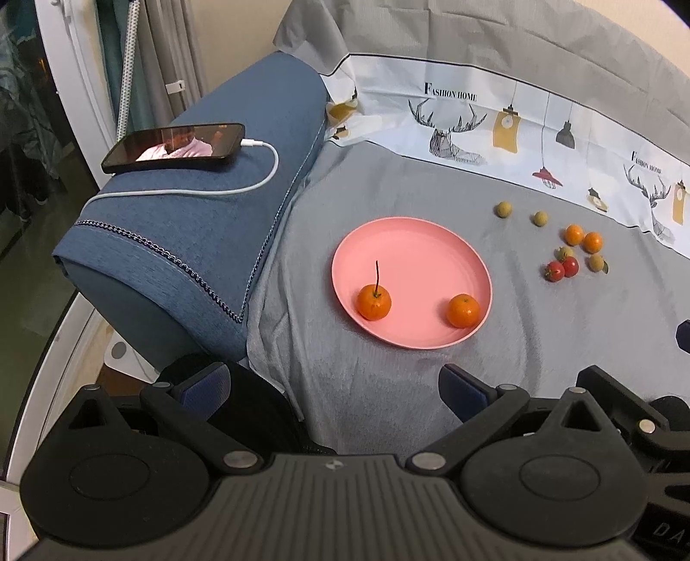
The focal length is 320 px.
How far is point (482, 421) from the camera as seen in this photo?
75 millimetres

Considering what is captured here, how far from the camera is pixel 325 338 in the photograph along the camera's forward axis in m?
0.350

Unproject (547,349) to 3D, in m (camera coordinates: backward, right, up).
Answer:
(-0.337, 0.264, -0.076)

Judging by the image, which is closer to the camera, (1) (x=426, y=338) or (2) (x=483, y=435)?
(2) (x=483, y=435)

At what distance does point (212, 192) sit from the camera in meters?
0.273

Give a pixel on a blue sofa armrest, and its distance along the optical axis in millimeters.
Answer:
(206,241), 268 millimeters

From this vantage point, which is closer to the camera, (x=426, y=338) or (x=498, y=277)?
(x=426, y=338)

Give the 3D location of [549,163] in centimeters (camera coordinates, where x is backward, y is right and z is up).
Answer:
(-58.9, 49.6, 29.3)

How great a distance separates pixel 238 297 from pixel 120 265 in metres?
0.128

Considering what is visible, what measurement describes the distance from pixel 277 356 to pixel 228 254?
115 millimetres

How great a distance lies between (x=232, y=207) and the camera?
0.299 metres

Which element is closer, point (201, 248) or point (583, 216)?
point (201, 248)

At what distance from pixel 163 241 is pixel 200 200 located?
0.057 meters

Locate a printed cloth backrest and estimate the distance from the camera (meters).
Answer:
(518,129), 0.604 meters

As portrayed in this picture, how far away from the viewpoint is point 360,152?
56.7 cm

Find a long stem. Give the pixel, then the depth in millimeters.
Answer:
(377, 277), 393 millimeters

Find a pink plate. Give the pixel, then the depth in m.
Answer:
(414, 241), 0.431 m

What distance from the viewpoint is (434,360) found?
0.334 meters

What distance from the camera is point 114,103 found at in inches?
24.32

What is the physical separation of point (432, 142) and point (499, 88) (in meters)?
0.223

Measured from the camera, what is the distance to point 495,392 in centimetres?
9.9

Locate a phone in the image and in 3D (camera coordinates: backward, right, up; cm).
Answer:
(171, 146), at (-28.9, -17.9, 15.4)
